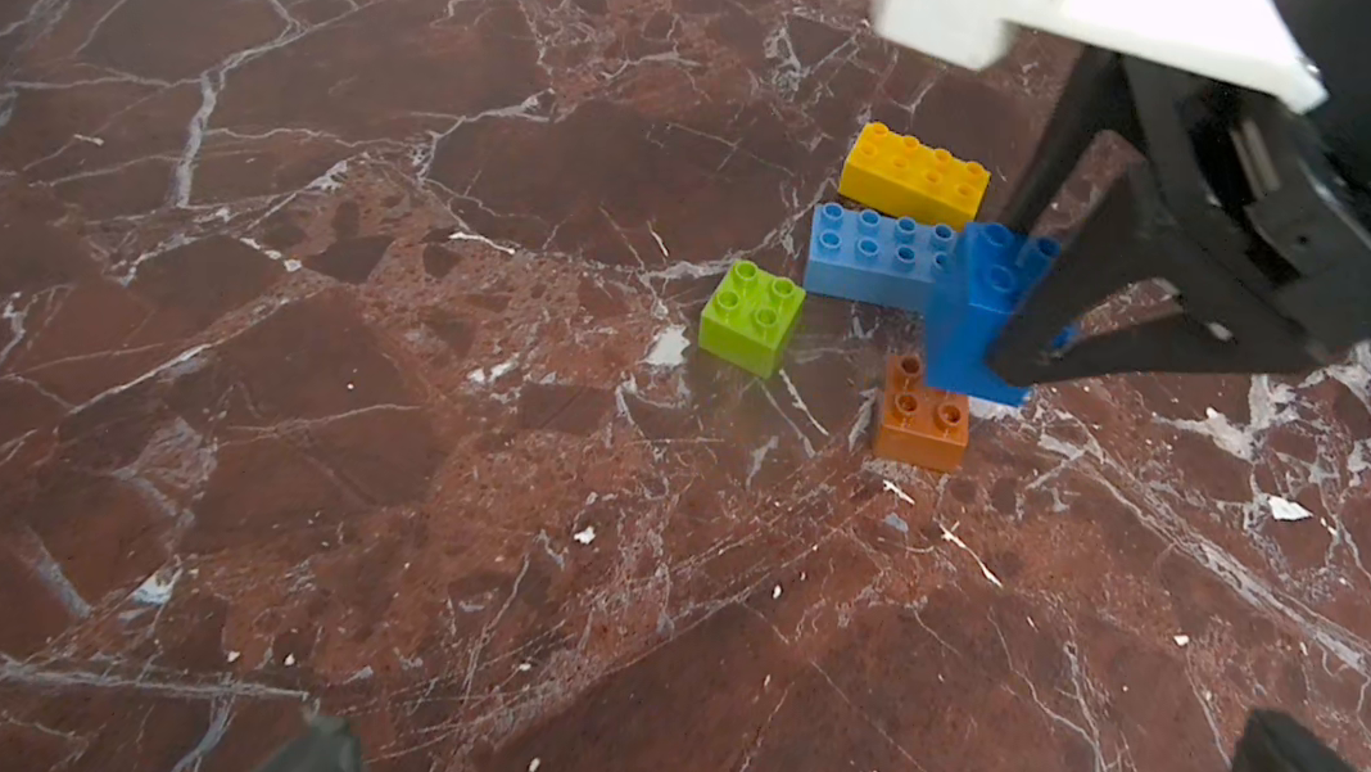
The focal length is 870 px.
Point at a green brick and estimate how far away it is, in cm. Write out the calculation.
Position in the image: (746, 324)
Edge pixels: (730, 361), (769, 275)
Size in the image = √((769 − 730)² + (361 − 275)²) = 94 px
Actual size ≈ 3.6 cm
Distance = focal length × actual size / size in the image = 870 × 3.6 / 94 = 33.3 cm
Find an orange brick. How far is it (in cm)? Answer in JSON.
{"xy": [918, 437], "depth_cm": 31.2}
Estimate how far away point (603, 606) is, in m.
0.272
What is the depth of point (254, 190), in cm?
35.6
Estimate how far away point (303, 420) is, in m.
0.296
